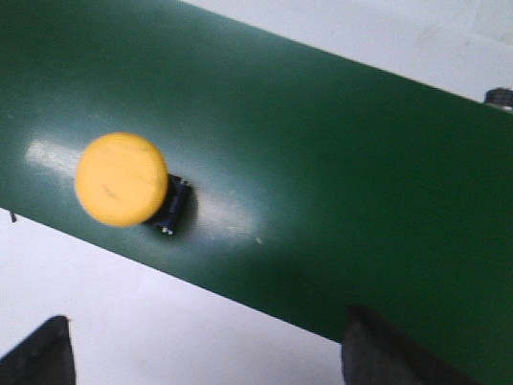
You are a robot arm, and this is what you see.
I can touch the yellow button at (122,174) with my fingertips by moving 0.036 m to the left, 0.022 m up and 0.083 m forward.
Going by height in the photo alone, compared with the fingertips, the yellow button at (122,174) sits higher.
